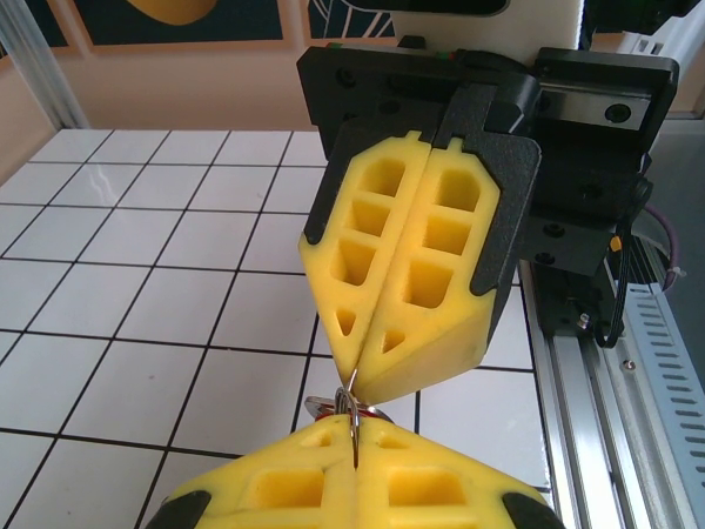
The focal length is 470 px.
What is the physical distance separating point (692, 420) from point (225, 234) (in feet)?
1.597

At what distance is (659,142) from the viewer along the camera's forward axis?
629 mm

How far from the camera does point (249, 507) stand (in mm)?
64

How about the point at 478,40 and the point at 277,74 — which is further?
the point at 277,74

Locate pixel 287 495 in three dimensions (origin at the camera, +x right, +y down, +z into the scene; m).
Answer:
(-0.010, 0.037, 0.073)

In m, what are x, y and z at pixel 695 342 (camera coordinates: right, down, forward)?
(0.305, 0.070, 0.413)

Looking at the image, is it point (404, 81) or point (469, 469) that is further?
point (404, 81)

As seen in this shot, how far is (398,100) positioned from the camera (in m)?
0.130

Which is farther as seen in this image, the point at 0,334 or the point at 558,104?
the point at 0,334

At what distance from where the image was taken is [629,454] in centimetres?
35.0

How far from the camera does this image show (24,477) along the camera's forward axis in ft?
1.187

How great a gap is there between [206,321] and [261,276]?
76 millimetres

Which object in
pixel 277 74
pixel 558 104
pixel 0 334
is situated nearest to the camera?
pixel 558 104

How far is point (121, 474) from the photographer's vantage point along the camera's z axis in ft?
1.180

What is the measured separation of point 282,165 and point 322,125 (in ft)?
1.666

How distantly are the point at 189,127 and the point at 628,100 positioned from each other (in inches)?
31.06

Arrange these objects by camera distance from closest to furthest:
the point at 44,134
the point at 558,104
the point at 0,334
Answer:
the point at 558,104
the point at 0,334
the point at 44,134

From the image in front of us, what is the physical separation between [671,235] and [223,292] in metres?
0.467

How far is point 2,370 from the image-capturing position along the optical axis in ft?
1.424

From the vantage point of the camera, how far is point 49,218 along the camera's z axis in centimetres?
59.6

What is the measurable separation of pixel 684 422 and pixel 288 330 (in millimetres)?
339

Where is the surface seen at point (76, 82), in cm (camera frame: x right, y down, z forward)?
(-46.3, -30.5, 77.3)

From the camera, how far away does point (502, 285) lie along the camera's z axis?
10.8cm
